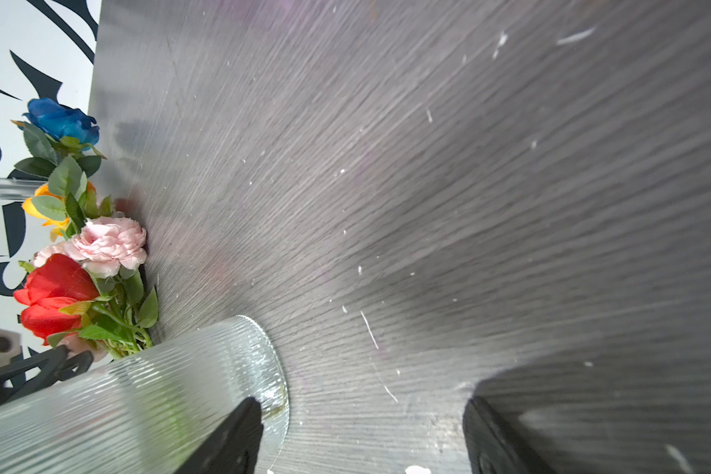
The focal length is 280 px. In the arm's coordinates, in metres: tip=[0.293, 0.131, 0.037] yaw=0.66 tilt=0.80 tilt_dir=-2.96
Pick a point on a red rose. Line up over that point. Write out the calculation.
Red rose: pixel (60, 285)
Spot straight below the gripper: (406, 378)
Error right in the image ≈ -0.339 m
Error up in the image ≈ -0.003 m
Image right, in the arm's axes = (cos(yaw), sin(yaw)) = (cos(0.66), sin(0.66)) = (0.790, 0.613)
Image up, in the arm's axes = (-sin(yaw), cos(yaw)) = (-0.613, 0.790)
Move = error right × image right + error up × image up = -0.339 × (0.790, 0.613) + (-0.003) × (-0.613, 0.790) = (-0.266, -0.210) m
Target = tip + move = (0.293, 0.131) + (-0.266, -0.210) = (0.027, -0.079) m
Distance to move = √((-0.266)² + (-0.210)²) = 0.339 m
Lined up already (within 0.02 m)? 0.339 ≥ 0.02, so no
